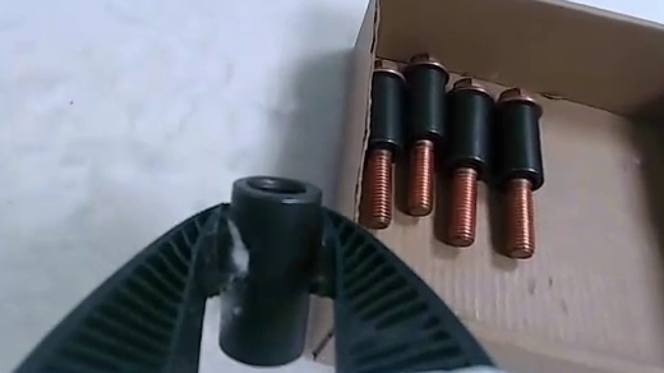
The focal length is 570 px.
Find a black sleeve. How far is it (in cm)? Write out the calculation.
Position in the image: (268, 268)
Edges: (267, 365), (281, 178)
Size in pixels = sqrt((281 - 267)**2 + (365 - 178)**2) = 188 px
Actual size ~ 4.1 cm
Distance = focal length * actual size / size in pixels = 570 * 4.1 / 188 = 12.4 cm
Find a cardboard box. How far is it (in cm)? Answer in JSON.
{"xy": [588, 58], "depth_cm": 25.1}
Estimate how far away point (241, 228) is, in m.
0.122
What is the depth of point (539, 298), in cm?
20.9
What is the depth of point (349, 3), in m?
0.293
